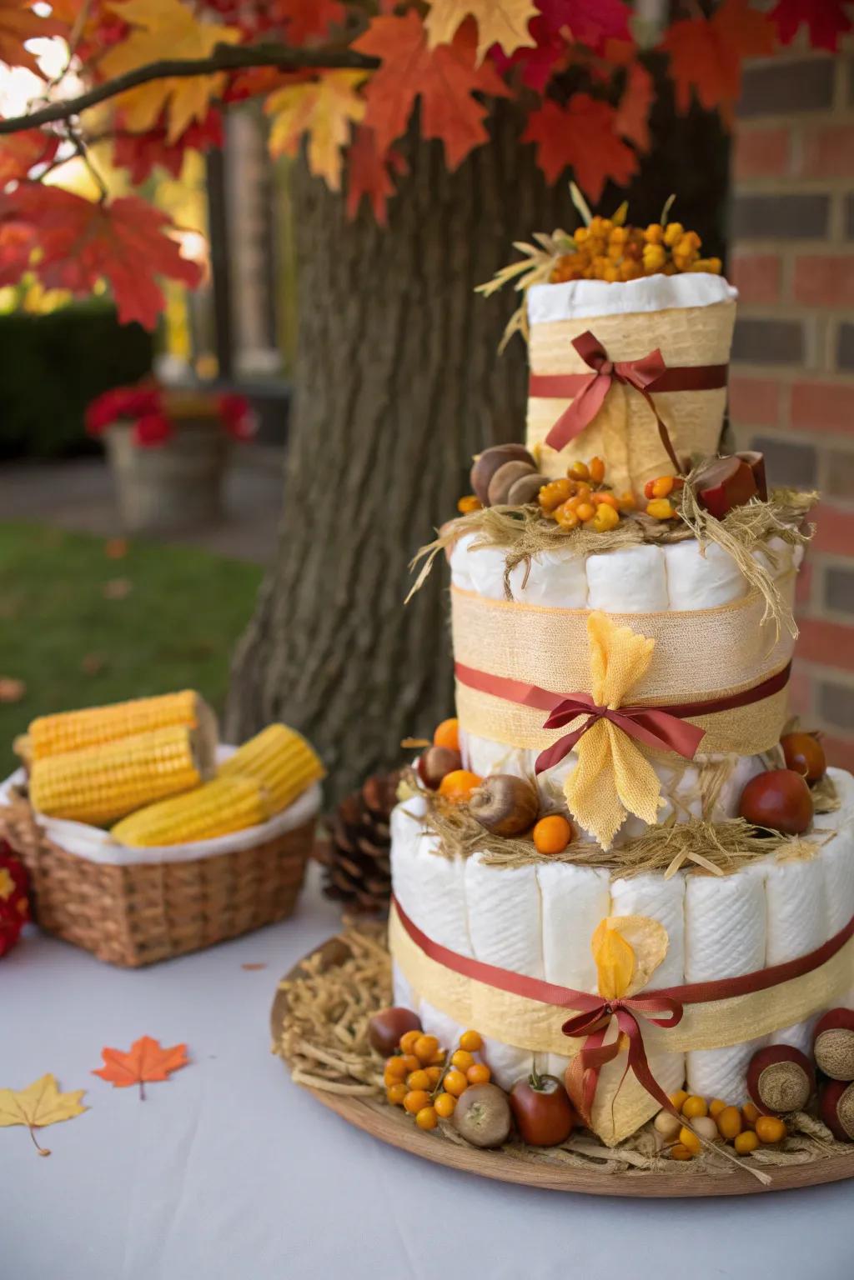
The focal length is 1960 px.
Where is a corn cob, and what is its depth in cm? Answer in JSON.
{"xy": [117, 722], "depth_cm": 155.4}
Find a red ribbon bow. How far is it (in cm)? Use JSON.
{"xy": [624, 720], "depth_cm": 120.4}
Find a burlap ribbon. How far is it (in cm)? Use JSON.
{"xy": [603, 383], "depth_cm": 123.9}
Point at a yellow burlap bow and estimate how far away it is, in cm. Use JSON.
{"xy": [607, 742], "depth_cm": 121.5}
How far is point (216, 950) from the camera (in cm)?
153.8
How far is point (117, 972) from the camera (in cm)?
149.9
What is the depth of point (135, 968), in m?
1.504
